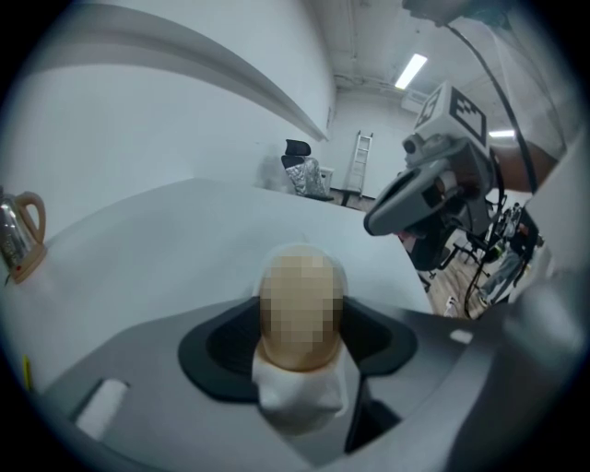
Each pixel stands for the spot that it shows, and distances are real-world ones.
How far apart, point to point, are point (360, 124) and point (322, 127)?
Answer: 1533 mm or so.
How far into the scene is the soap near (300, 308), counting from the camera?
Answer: Somewhere near 81 mm.
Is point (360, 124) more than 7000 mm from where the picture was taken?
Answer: No.
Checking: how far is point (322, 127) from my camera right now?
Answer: About 2248 mm from the camera.
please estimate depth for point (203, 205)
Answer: That's 343 mm.
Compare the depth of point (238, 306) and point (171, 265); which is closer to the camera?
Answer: It's point (238, 306).
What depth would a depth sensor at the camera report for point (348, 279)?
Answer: Approximately 187 mm.
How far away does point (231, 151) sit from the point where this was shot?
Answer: About 839 mm from the camera.
